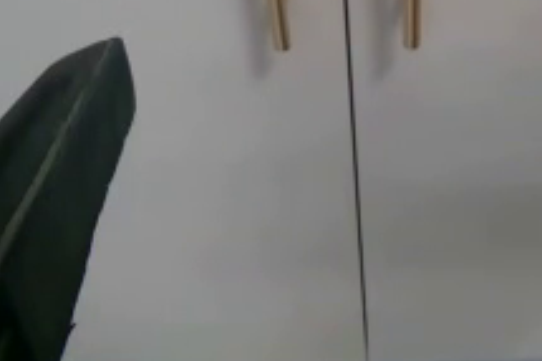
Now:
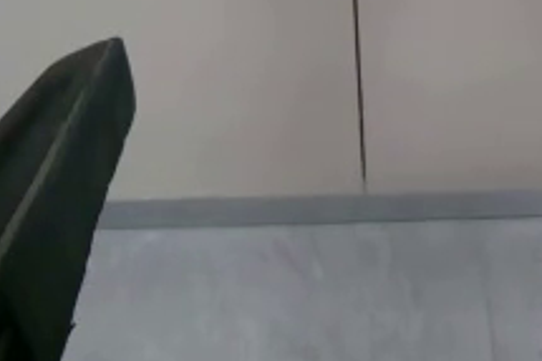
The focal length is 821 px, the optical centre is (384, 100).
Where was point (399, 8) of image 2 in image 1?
[401, 231]
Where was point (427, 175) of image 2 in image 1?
[427, 349]
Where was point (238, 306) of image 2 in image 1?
out of view
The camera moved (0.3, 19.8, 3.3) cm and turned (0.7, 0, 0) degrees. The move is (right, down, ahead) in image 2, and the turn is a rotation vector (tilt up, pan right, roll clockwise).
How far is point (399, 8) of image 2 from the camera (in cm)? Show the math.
In image 1: (401, 231)
Lens distortion: small
Corrected for the turn = (401, 231) rotated by (-0.7, 0, 0) degrees = (401, 241)
Shift in y = 241 - 8 = 233 px
Pixels from centre = 241 - 100 = 141 px
Depth = (focal length * move down - pixels from centre * move ahead) / shift = (821 * 19.8 - 141 * 3.3) / 233 = (16255.8 - 465.3) / 233 = 15790.5 / 233 = 67.8 cm
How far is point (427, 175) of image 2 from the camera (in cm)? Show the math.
In image 1: (427, 349)
Lens distortion: small
Corrected for the turn = (427, 349) rotated by (-0.7, 0, 0) degrees = (427, 360)
Shift in y = 360 - 175 = 185 px
Pixels from centre = 360 - 100 = 260 px
Depth = (focal length * move down - pixels from centre * move ahead) / shift = (821 * 19.8 - 260 * 3.3) / 185 = (16255.8 - 858) / 185 = 15397.8 / 185 = 83.2 cm
